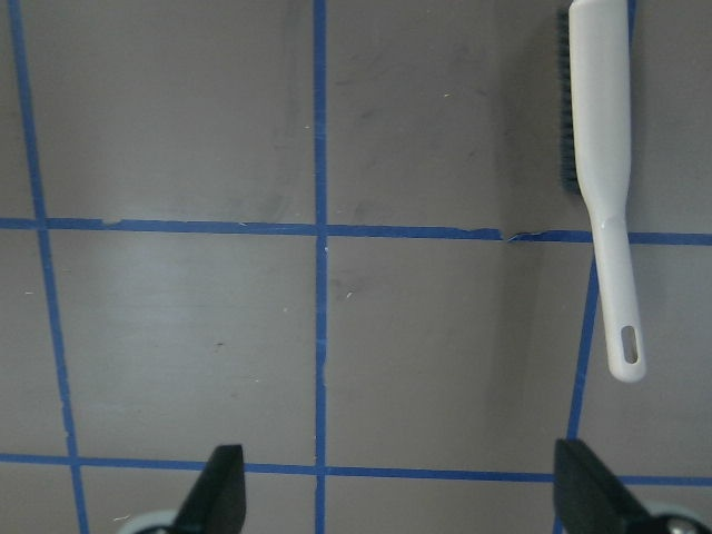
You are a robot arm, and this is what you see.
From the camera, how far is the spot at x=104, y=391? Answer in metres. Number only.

0.488

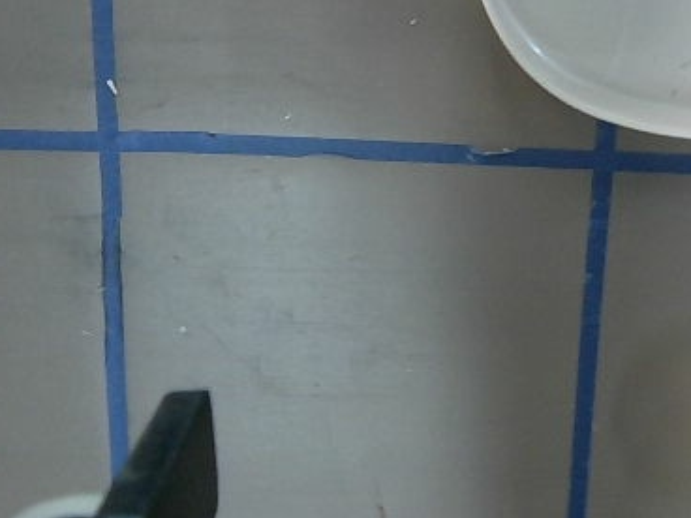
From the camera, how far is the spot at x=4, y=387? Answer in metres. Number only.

0.466

